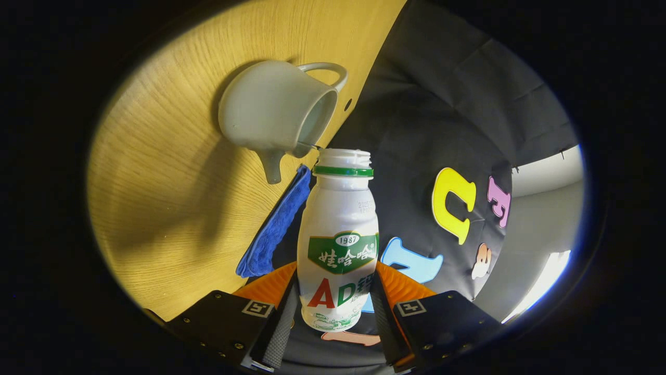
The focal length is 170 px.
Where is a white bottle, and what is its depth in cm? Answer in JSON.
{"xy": [338, 250], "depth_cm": 8.2}
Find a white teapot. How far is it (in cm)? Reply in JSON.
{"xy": [276, 112], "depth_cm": 6.2}
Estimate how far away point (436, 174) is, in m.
0.547
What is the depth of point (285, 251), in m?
0.445
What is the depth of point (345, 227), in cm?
8.3
